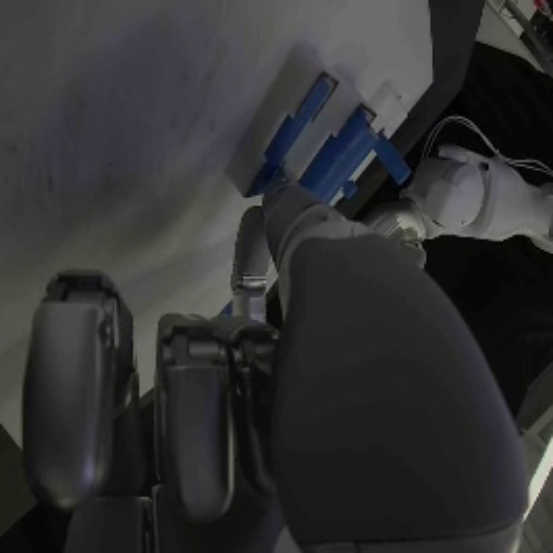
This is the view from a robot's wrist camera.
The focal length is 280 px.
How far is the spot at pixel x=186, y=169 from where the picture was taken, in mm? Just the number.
98

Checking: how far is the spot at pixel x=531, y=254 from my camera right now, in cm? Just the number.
86.1

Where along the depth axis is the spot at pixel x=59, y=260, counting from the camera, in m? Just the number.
0.074

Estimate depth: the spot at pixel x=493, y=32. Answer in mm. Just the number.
942

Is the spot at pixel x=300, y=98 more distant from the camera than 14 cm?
no

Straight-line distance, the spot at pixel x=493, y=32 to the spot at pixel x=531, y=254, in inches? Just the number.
36.7

